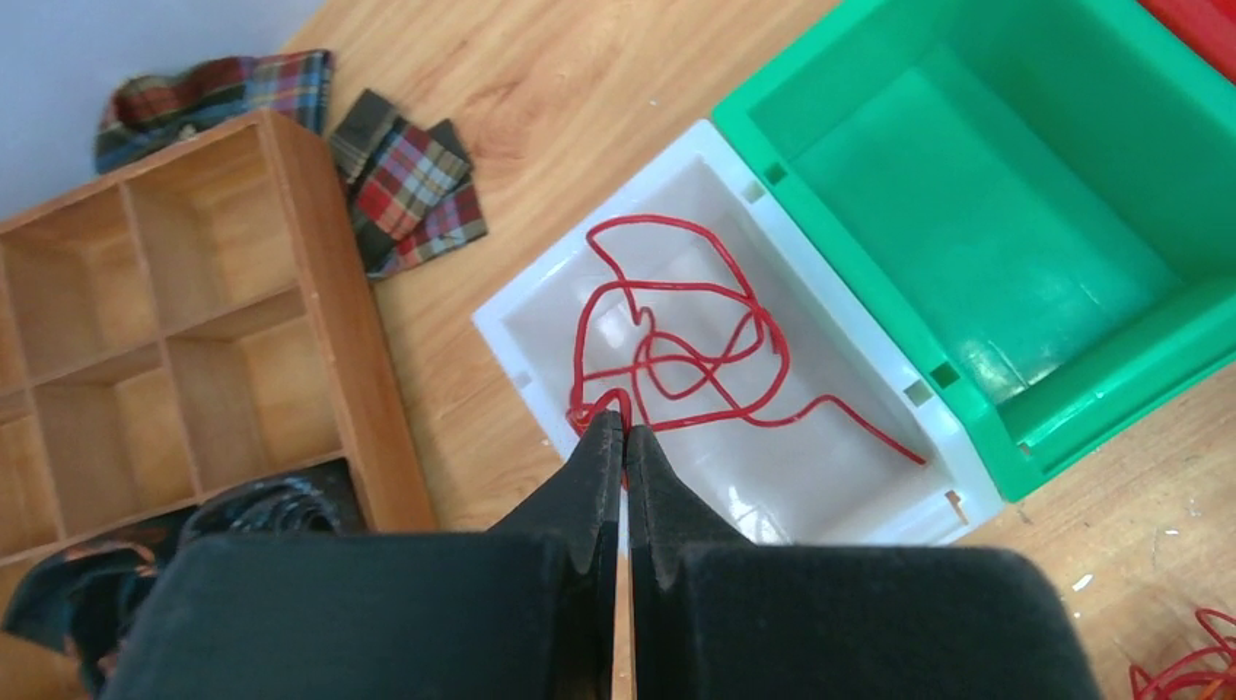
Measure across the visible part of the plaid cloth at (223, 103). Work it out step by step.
Actual size ≈ 13.1 cm
Edge pixels: (100, 127), (329, 84)
Apparent size = √((329 − 100)² + (127 − 84)²) = 233 px
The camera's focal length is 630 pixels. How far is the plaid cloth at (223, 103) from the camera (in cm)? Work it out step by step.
Distance from the camera = focal length × actual size ÷ apparent size = 630 × 13.1 ÷ 233 = 35.4 cm
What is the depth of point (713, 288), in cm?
29.7
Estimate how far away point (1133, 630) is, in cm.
24.8
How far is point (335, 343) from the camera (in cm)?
29.9
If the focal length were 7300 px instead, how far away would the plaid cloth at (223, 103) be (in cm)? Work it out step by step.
Distance from the camera = focal length × actual size ÷ apparent size = 7300 × 13.1 ÷ 233 = 410.4 cm
